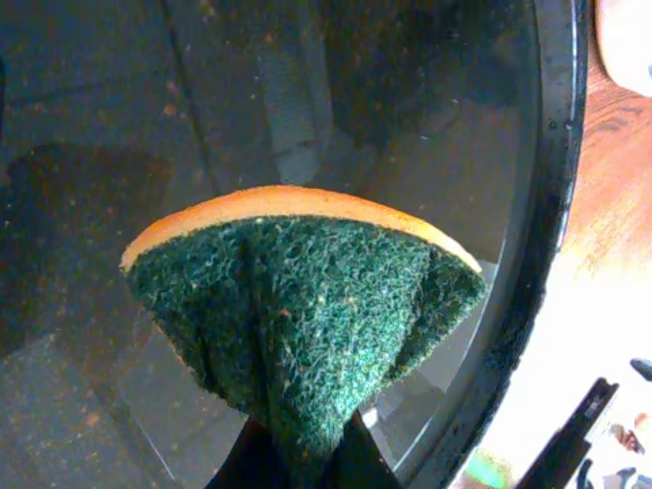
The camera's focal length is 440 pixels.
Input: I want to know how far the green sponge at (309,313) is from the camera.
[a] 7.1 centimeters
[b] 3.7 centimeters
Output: [a] 7.1 centimeters
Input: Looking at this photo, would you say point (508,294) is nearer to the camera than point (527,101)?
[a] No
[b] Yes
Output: [a] No
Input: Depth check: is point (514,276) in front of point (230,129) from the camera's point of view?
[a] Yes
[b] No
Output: [b] No
